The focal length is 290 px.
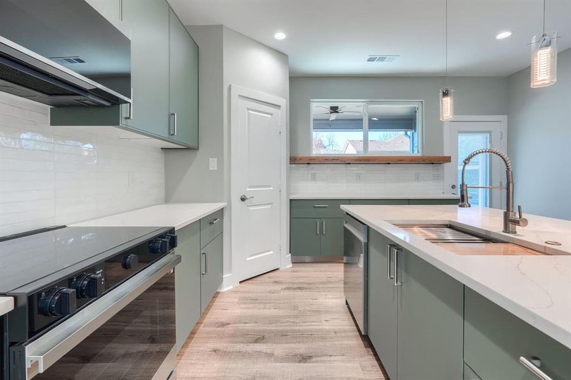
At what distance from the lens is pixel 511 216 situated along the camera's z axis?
1268 millimetres

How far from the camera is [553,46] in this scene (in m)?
1.56

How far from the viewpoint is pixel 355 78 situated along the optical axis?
4.45 meters

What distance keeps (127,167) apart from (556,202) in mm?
4816

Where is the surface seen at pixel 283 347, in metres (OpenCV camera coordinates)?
(-0.01, 1.05, 1.93)

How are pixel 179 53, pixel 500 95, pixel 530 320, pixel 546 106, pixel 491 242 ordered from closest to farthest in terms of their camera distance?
pixel 530 320, pixel 491 242, pixel 179 53, pixel 546 106, pixel 500 95

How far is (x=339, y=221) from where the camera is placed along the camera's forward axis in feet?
12.6

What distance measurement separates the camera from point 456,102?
4500mm

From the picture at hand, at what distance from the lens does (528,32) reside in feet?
10.4

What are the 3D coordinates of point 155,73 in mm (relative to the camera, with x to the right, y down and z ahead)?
(-861, -771, 1926)

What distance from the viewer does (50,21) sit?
998 mm

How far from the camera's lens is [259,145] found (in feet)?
10.7

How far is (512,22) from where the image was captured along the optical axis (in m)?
2.95

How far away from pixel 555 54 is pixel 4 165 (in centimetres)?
272

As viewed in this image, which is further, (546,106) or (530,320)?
(546,106)

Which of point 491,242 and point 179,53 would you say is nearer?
point 491,242

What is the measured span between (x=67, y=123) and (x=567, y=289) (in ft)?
6.46

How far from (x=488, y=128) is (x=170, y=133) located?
4.68 meters

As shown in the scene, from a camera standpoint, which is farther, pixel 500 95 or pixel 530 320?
pixel 500 95

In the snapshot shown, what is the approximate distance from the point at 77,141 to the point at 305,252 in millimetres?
2830

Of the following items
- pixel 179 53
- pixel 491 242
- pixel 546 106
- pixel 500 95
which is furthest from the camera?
pixel 500 95

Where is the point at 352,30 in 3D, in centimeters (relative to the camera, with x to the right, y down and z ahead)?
(71, -169, 309)

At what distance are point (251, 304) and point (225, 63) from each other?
7.71 feet
